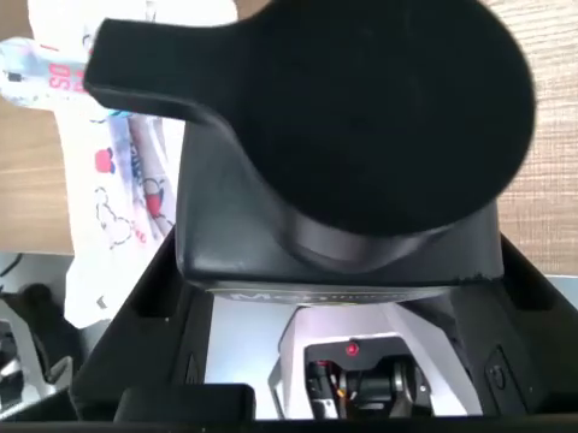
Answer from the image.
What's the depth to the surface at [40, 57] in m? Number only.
0.326
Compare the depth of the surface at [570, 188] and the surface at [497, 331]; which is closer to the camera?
surface at [497, 331]
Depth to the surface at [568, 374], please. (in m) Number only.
0.069
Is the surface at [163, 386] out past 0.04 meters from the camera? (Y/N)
Y.
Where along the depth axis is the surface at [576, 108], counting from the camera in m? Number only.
0.297
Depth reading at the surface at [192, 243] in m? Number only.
0.076
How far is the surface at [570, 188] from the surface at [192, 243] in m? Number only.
0.333
